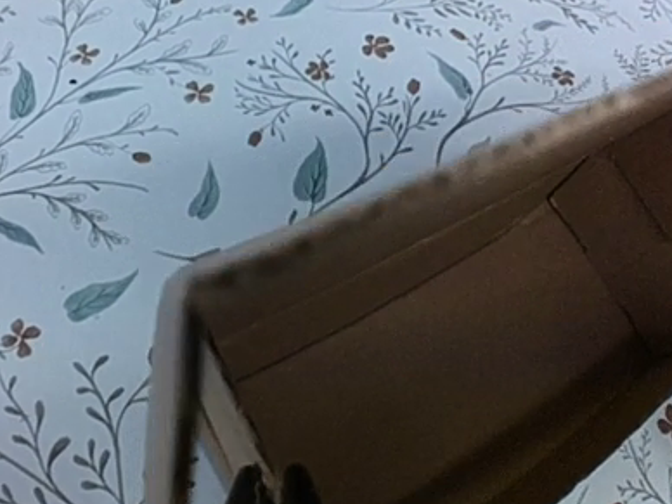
The camera depth at the point at x=503, y=90 is 11.2 inches.
In camera coordinates, the point at x=271, y=19 has a depth of 11.0 inches.
The distance from the camera to the point at x=264, y=480 is 3.5 inches.
The camera depth at the point at x=652, y=151 is 7.0 inches.
The actual distance between the point at x=536, y=378 and the point at x=503, y=90 is close to 5.6 inches.
The distance between the lens and the point at x=536, y=378 is 9.0 inches.
